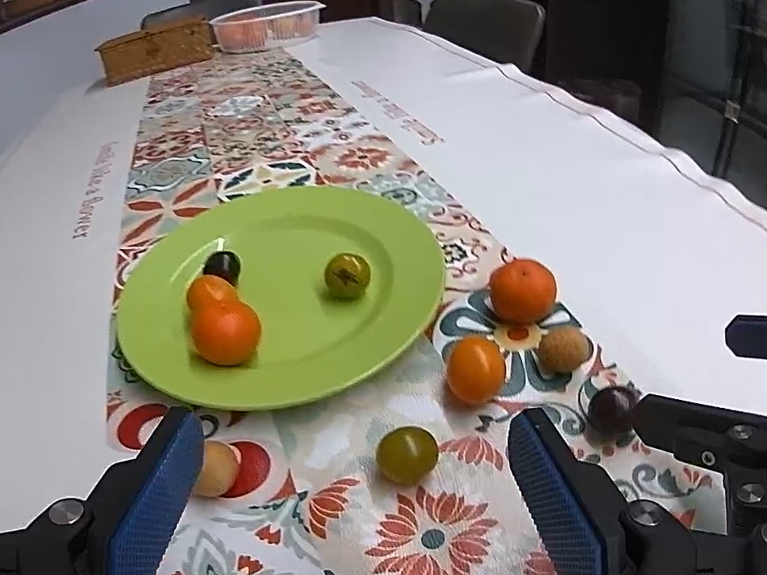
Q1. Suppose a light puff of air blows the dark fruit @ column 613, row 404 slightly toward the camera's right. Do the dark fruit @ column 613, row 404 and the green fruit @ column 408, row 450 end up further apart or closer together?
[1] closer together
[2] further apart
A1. 2

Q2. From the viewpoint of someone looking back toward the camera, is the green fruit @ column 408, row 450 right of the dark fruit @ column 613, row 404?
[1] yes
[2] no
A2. 1

